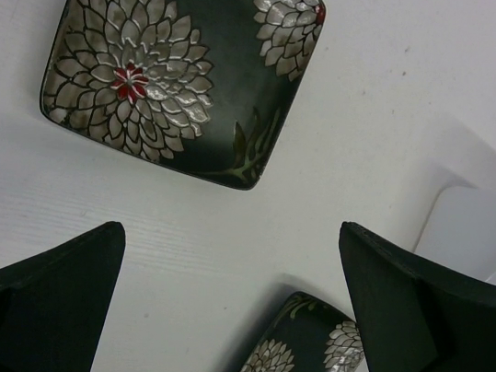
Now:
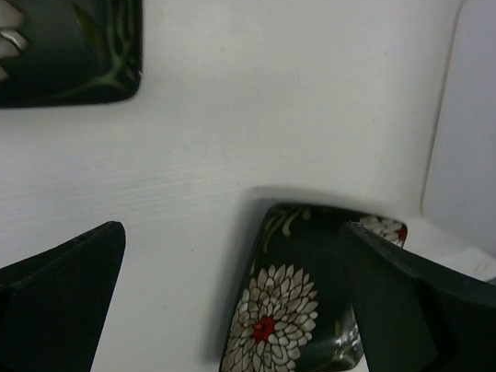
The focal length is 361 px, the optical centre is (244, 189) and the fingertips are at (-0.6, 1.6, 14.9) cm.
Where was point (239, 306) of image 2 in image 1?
[243, 366]
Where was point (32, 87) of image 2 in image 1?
[193, 162]
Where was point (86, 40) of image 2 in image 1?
[233, 144]
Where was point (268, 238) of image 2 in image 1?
[280, 316]
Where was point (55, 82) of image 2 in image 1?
[207, 163]
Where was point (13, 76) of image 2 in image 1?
[185, 151]
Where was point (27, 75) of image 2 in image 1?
[193, 152]
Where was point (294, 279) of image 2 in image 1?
[282, 356]
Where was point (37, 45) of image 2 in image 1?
[205, 137]
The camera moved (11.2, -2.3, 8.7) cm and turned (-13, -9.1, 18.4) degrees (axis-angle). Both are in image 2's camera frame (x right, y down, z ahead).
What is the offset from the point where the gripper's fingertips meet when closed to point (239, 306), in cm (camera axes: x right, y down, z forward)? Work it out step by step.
In image 1: (243, 366)
Lens distortion: small
Without the rotation = (243, 366) rotated by (13, 9.1, -18.4) degrees = (339, 260)
Shift in x = 339 - 239 = 100 px
Pixels from centre = 339 - 244 = 95 px
Depth = (focal length * move right - pixels from centre * move ahead) / shift = (361 * 11.2 - 95 * 8.7) / 100 = (4043.2 - 826.5) / 100 = 3216.7 / 100 = 32.2 cm
Right of the camera = (x - centre x) * depth / focal length = (239 - 244) * 32.2 / 361 = -0.4 cm
Down from the camera = (y - centre y) * depth / focal length = (306 - 189) * 32.2 / 361 = 10.4 cm
Offset = (right, down, depth) - fingertips = (-0.4, 10.4, 32.2) - (-0.6, 1.6, 14.9) = (0.2, 8.8, 17.3) cm
Would closing now pinch that exact spot? no
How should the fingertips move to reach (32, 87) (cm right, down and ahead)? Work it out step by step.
In image 1: (193, 162)
Lens distortion: small
Without the rotation = (193, 162) rotated by (13, 9.1, -18.4) degrees = (230, 88)
Shift in x = 230 - 32 = 198 px
Pixels from centre = 230 - 244 = -14 px
Depth = (focal length * move right - pixels from centre * move ahead) / shift = (361 * 11.2 - (-14) * 8.7) / 198 = (4043.2 - (-121.8)) / 198 = 4165 / 198 = 21.0 cm
Right of the camera ≈ -12.5 cm
Down from the camera ≈ -6.0 cm
Offset = (right, down, depth) - fingertips = (-12.5, -6.0, 21.0) - (-0.6, 1.6, 14.9) = (-11.9, -7.6, 6.1) cm
Would closing now pinch that exact spot? no
